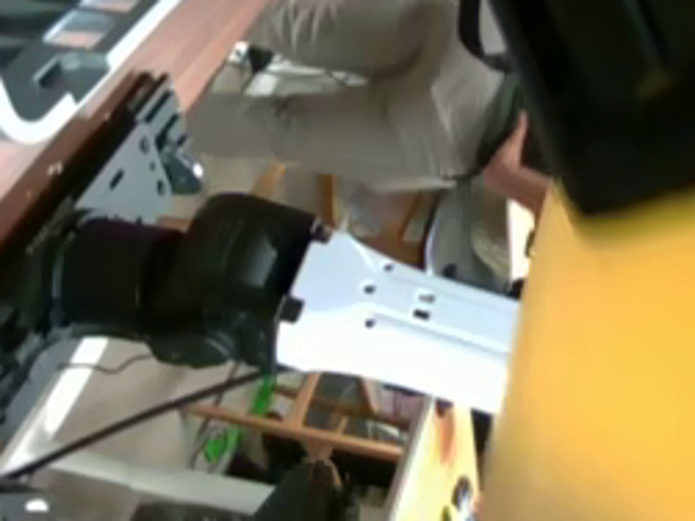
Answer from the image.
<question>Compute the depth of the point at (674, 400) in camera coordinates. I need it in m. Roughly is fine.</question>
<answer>I'd estimate 0.08 metres.</answer>
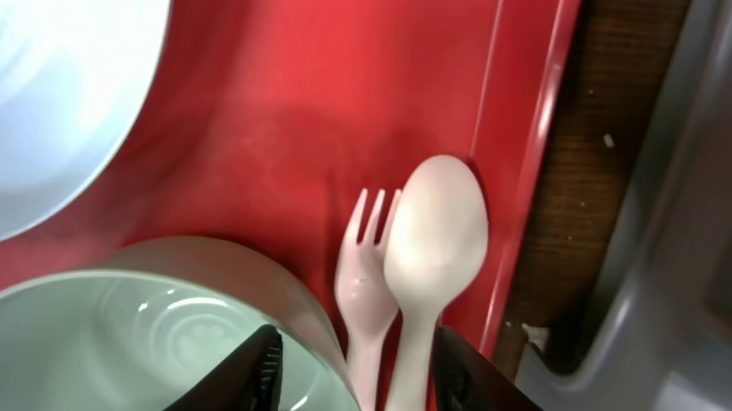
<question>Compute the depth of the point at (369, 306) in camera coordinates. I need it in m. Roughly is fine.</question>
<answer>I'd estimate 0.14 metres.</answer>
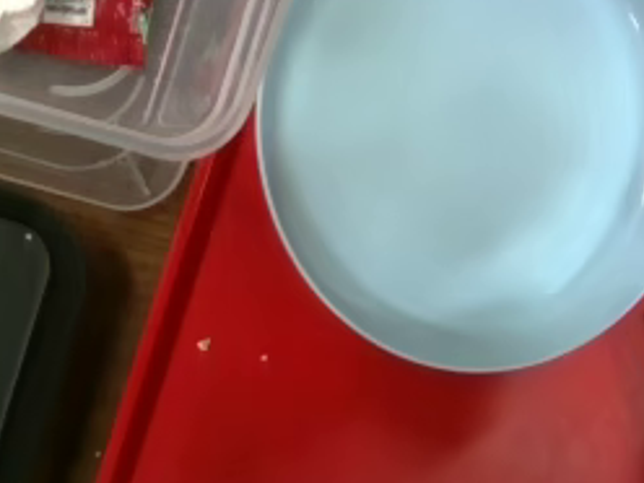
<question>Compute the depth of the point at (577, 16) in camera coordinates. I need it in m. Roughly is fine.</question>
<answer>I'd estimate 0.35 metres.</answer>
